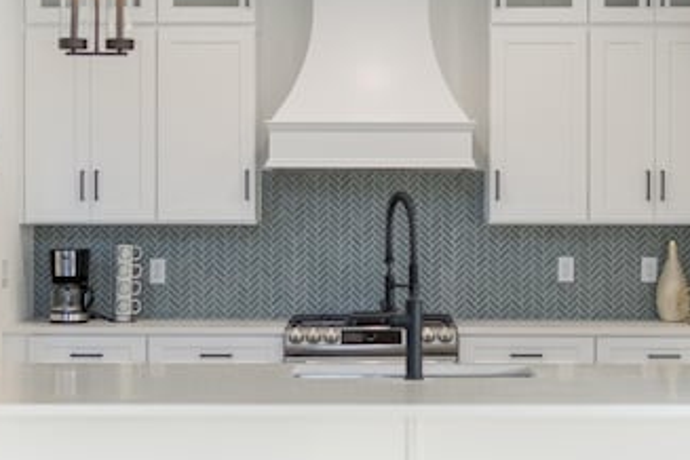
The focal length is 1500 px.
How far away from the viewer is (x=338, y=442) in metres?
4.09

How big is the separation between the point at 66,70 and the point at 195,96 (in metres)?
0.59

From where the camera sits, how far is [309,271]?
7183mm

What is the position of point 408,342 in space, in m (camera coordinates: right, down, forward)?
(0.18, 0.32, 4.33)

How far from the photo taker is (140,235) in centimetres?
721

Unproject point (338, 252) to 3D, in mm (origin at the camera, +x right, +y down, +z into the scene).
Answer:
(-29, 105, 7172)

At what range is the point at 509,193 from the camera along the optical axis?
22.2ft

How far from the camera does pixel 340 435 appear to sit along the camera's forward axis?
4.09 meters

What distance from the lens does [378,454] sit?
4.09 metres

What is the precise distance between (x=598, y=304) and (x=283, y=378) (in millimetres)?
3089

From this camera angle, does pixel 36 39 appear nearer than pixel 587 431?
No

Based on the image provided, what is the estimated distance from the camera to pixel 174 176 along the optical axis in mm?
6818

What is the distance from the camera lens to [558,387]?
4.08 m

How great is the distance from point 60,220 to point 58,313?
0.42 meters

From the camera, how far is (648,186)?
22.1 feet

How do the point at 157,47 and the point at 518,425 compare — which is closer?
the point at 518,425

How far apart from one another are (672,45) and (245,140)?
77.4 inches

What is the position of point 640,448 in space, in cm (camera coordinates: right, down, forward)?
(81, 60, 410)

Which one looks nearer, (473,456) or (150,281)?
(473,456)

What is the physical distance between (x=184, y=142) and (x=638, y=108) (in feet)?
6.73

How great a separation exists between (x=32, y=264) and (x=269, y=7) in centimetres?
165
